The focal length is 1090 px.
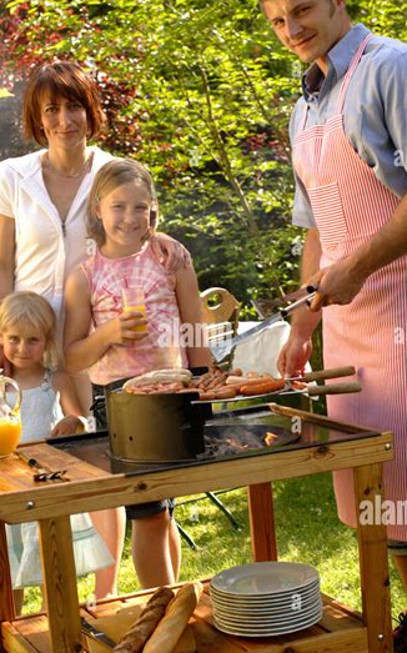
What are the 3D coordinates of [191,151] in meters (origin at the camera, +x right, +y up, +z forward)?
(-0.09, 1.26, 7.89)

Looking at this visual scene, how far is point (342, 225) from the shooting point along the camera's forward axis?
3211 mm

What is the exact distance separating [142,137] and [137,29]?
761 mm

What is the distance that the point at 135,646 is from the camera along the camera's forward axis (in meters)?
2.89

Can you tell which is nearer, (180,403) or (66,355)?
(180,403)

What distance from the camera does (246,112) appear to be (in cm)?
780

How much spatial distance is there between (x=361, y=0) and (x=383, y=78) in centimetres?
514

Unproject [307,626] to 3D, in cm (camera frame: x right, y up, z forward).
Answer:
(30, -85, 306)

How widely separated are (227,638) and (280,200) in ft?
17.7

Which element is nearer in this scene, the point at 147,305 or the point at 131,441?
the point at 131,441

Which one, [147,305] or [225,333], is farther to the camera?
[225,333]

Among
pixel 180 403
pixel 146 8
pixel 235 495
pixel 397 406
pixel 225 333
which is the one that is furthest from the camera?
pixel 146 8

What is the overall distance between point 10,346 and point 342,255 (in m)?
1.25

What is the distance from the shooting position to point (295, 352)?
11.1 feet

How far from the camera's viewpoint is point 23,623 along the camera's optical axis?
330 cm

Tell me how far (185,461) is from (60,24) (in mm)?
5506

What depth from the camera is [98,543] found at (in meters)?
3.83

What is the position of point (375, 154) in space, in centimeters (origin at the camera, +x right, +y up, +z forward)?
(48, 48, 304)

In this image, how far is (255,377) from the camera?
111 inches

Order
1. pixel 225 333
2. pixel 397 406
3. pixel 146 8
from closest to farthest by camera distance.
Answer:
pixel 397 406 < pixel 225 333 < pixel 146 8

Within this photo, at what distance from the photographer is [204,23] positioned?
7.42 meters

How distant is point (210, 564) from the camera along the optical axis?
191 inches

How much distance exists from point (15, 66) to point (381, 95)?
535 cm
